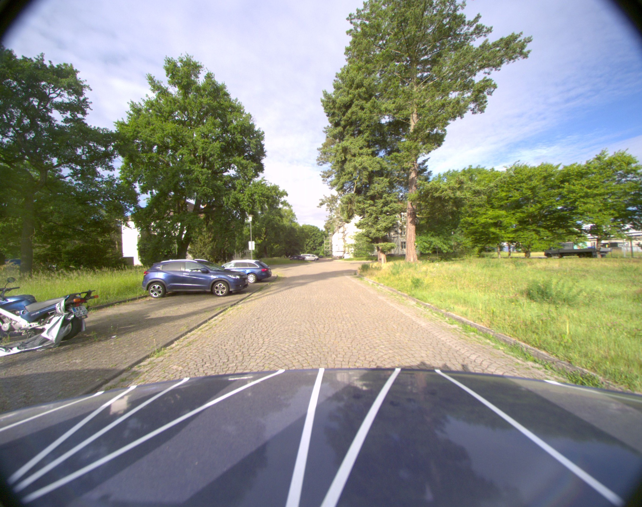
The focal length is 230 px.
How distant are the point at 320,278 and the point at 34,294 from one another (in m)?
12.7

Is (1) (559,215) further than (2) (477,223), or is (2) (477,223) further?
(2) (477,223)

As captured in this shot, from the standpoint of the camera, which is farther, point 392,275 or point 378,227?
point 378,227

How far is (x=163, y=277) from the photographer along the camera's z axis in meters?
9.24

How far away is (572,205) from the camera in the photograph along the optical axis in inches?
837

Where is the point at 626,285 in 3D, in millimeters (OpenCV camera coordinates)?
(10799, 1045, 7999)

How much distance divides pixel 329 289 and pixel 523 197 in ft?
87.9

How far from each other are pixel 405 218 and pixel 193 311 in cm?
2380

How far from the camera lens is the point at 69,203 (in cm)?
1624

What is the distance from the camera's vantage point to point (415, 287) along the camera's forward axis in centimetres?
807

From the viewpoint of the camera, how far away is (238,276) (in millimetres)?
9815

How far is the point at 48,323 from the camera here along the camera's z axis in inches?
170

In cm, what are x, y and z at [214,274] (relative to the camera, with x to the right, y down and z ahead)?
(-451, 77, 945)

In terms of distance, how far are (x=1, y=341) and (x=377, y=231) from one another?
20377 millimetres

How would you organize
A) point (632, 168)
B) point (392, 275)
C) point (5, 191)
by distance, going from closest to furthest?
point (392, 275) → point (5, 191) → point (632, 168)

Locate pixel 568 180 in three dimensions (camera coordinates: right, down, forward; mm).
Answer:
(24934, -7652, 22831)

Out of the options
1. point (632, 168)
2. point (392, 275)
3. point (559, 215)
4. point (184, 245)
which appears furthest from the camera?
point (184, 245)

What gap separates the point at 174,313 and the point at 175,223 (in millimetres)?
22675

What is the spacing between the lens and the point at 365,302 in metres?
7.91

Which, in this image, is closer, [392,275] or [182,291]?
[182,291]

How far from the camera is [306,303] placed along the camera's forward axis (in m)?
7.93

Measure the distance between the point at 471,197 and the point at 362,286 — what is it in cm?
1247

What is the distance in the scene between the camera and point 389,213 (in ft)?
69.5
